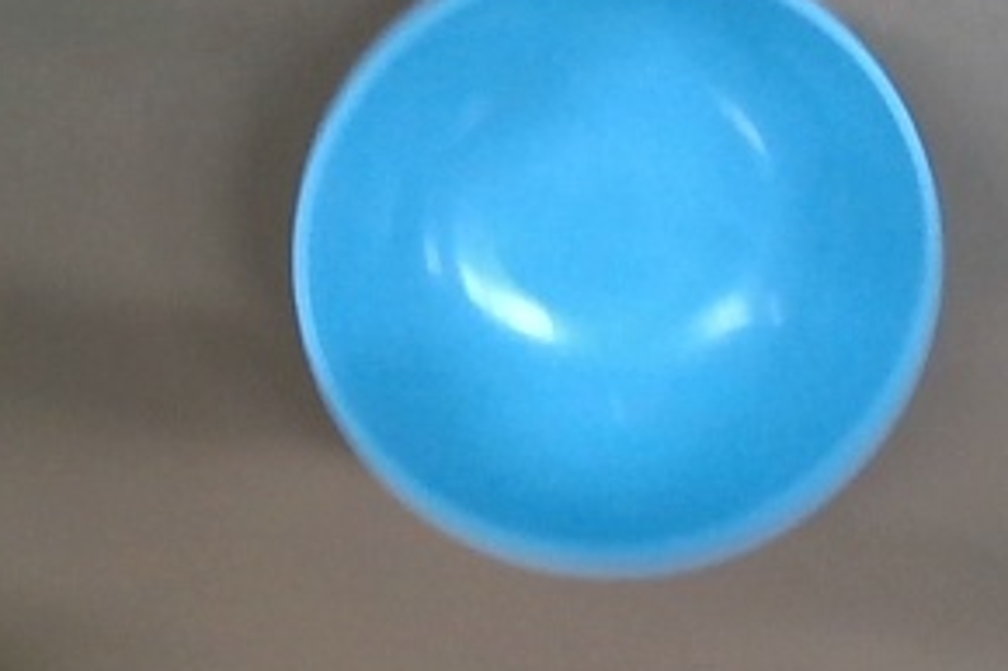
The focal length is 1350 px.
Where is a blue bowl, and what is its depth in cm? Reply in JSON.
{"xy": [623, 231], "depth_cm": 33.2}
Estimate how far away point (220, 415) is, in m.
0.344
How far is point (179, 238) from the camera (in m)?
0.329
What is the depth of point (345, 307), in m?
0.293
